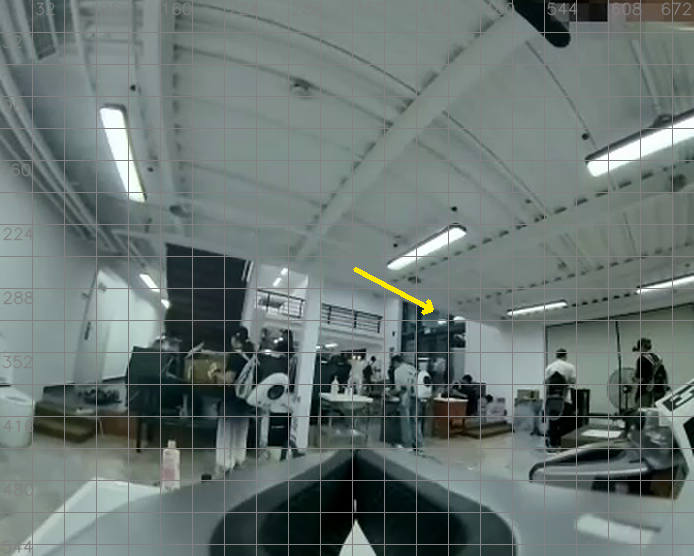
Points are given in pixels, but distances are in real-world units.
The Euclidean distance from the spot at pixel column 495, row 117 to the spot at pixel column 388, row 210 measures 4.9 feet.
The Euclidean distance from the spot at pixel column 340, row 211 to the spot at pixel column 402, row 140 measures 3.5 feet.
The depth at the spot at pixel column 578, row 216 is 6.9 feet.
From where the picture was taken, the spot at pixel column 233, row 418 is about 7.0 feet away.
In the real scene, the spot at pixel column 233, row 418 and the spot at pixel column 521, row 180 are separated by 11.9 feet, point to point.
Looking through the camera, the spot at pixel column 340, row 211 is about 8.7 feet away.
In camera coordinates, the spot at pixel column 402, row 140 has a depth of 5.8 feet.
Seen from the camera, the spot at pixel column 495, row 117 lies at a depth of 5.2 feet.
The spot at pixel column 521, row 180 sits 6.8 feet from the camera.
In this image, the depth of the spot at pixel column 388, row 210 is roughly 9.4 feet.
